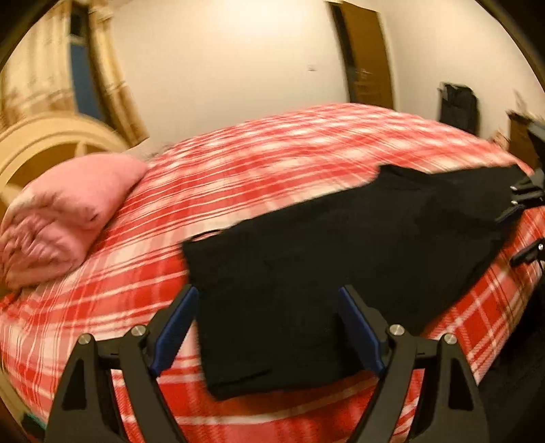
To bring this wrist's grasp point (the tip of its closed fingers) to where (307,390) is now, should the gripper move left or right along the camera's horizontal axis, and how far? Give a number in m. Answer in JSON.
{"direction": "right", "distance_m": 0.029}

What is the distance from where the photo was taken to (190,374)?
0.13 metres

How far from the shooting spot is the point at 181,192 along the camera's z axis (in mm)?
412

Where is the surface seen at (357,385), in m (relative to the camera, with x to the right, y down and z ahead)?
(0.062, 0.104, 0.104)

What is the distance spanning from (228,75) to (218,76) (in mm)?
89

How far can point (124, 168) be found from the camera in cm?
46.7

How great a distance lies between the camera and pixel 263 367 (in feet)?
0.35

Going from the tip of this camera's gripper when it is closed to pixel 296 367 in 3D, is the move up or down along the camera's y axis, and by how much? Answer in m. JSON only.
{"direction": "down", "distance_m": 0.044}

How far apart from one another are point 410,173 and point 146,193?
57.2cm

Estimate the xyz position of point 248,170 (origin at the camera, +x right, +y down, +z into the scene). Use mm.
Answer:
(-37, -129, 422)

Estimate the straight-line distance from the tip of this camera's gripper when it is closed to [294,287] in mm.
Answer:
28

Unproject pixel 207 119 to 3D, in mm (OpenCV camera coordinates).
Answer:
(-566, -1092, 1738)

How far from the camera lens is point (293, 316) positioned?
130 mm

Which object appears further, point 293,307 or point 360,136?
point 360,136

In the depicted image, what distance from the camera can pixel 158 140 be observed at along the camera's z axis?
1681 mm

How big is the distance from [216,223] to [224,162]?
0.30 meters

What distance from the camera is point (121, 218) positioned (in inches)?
15.10

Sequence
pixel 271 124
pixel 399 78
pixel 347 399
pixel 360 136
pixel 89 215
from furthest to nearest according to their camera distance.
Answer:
pixel 399 78, pixel 271 124, pixel 360 136, pixel 89 215, pixel 347 399

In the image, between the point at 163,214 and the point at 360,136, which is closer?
the point at 163,214

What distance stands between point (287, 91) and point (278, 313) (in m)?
2.27

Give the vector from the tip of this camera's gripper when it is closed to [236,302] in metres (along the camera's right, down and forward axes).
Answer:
(-0.022, 0.015, 0.015)

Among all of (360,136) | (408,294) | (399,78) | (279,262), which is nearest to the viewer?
(408,294)

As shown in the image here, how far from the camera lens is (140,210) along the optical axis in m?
0.39

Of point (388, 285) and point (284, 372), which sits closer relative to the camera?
point (284, 372)

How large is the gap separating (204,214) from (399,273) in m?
0.27

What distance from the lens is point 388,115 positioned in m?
0.75

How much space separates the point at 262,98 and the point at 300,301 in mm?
2151
